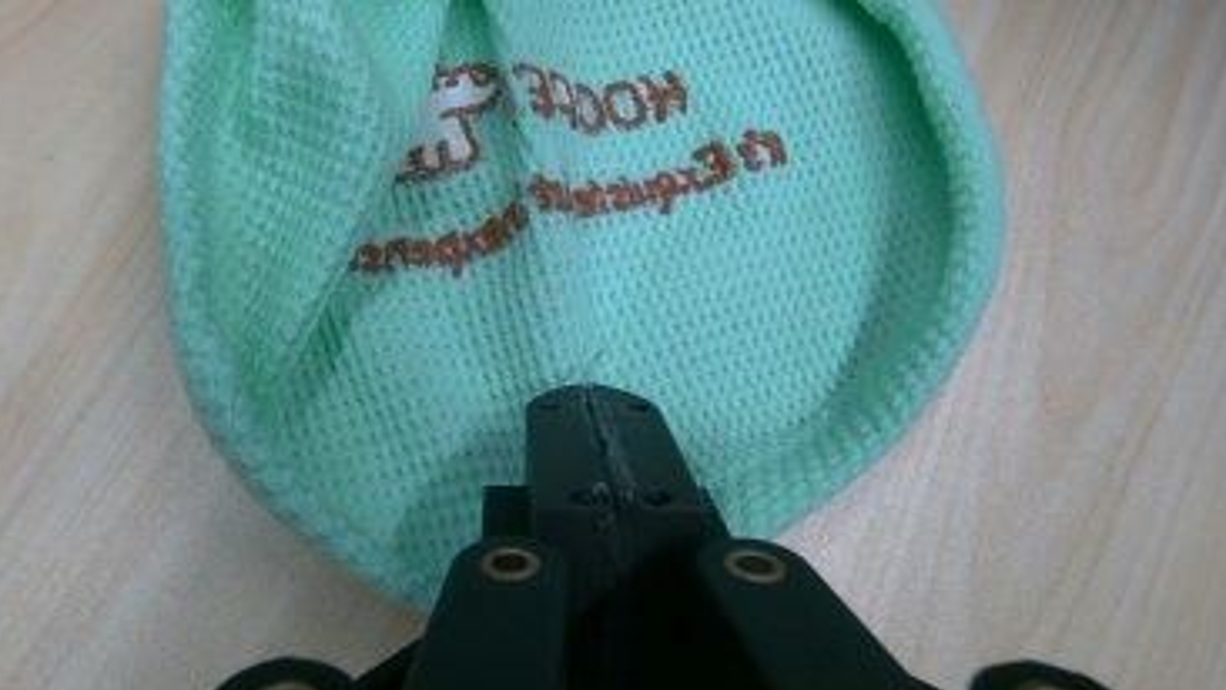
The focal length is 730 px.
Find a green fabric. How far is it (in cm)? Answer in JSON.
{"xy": [691, 229], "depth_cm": 10.7}
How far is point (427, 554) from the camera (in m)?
0.092
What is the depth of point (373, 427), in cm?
9.6
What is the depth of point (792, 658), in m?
0.057
